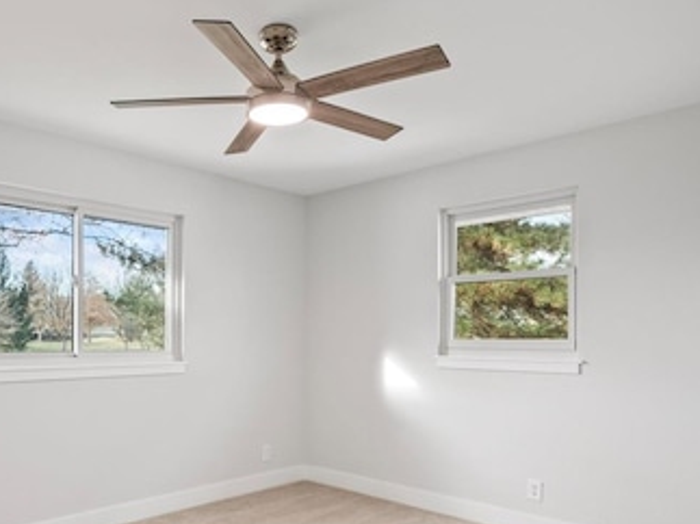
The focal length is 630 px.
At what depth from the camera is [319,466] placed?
5118 millimetres

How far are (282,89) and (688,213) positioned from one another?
2.38m

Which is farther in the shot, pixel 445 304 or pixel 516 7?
pixel 445 304

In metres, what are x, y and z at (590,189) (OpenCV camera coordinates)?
(1.35, -0.39, 4.03)

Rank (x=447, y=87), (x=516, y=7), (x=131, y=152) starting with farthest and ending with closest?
(x=131, y=152) > (x=447, y=87) > (x=516, y=7)

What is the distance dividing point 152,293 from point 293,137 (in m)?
1.47

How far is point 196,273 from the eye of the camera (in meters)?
4.47

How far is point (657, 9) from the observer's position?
267cm

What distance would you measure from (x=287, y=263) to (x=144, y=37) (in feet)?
9.33

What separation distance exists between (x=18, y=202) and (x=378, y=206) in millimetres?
2579

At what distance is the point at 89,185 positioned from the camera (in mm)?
3818

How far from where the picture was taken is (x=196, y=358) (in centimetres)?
440

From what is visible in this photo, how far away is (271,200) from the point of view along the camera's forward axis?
5148 millimetres

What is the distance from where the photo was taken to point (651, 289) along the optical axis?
12.3ft

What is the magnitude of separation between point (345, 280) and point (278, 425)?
1294 millimetres

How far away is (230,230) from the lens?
4.77m

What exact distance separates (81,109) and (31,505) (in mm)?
2252

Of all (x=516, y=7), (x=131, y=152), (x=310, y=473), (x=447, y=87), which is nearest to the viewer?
(x=516, y=7)

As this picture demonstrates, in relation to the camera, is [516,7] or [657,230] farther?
[657,230]

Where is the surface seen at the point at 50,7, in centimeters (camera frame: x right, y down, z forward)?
(-112, -94, 231)

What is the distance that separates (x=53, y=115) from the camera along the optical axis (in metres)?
3.35

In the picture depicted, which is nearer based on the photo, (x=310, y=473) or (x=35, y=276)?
(x=35, y=276)

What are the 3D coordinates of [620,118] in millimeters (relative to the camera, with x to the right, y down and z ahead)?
(1435, -760, 3873)
